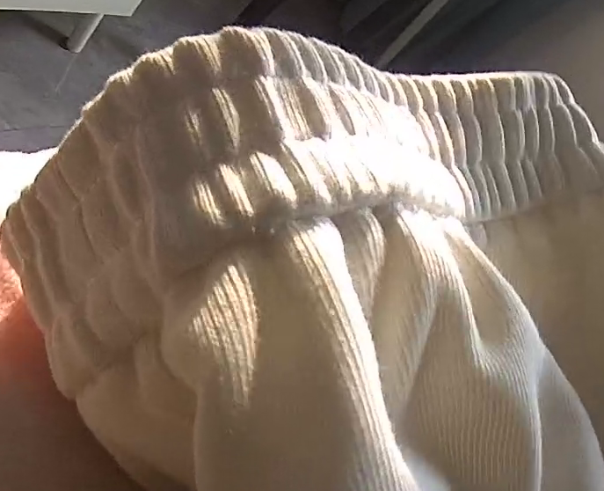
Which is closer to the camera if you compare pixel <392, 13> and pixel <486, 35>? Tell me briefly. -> Pixel <392, 13>, it seems.
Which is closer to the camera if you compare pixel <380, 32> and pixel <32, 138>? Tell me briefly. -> Pixel <32, 138>, it seems.
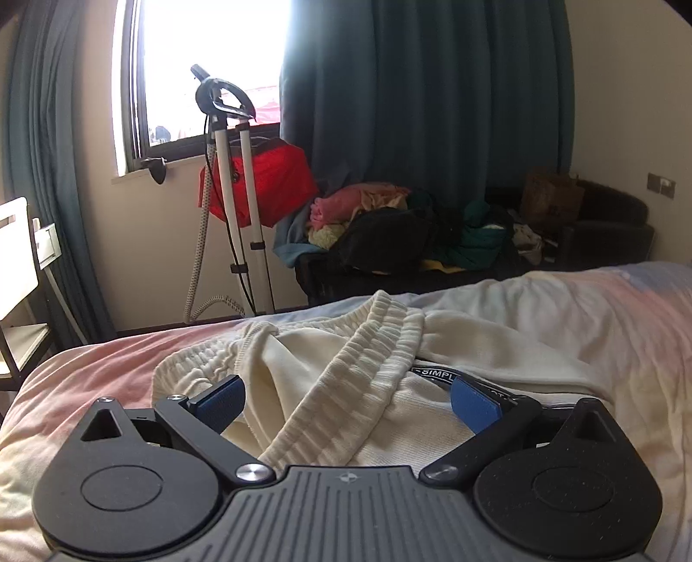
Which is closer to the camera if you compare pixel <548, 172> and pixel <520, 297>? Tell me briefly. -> Pixel <520, 297>, it seems.
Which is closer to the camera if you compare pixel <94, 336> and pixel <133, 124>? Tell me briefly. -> Pixel <133, 124>, it seems.
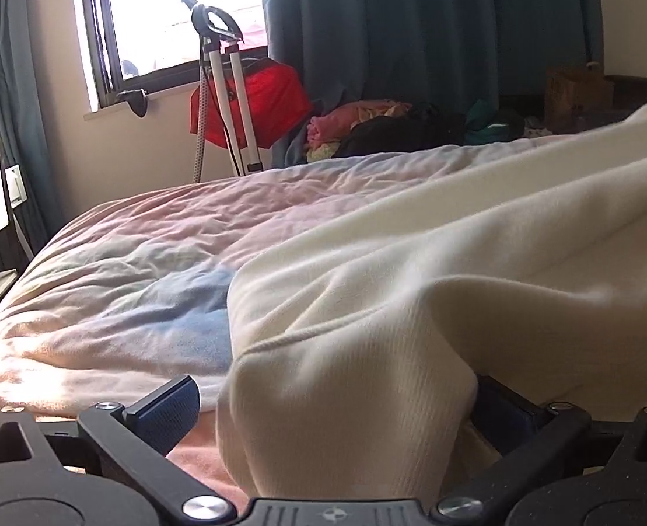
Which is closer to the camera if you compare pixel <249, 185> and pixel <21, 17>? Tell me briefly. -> Pixel <249, 185>, it seems.
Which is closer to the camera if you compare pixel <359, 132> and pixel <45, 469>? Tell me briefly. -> Pixel <45, 469>, it seems.
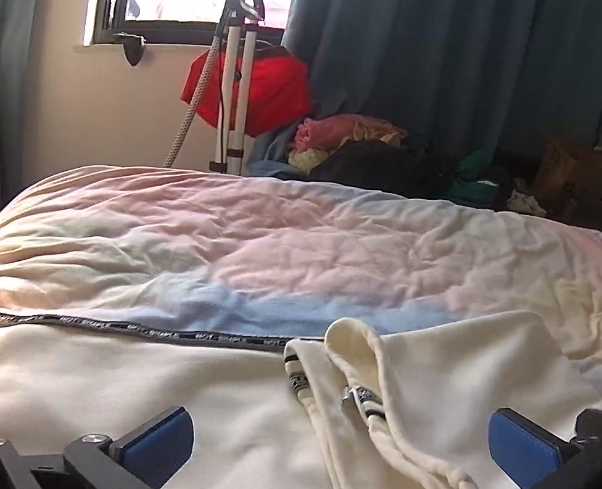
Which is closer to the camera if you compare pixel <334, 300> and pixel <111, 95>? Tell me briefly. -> Pixel <334, 300>, it seems.
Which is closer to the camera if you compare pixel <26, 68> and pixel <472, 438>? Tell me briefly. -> Pixel <472, 438>, it seems.
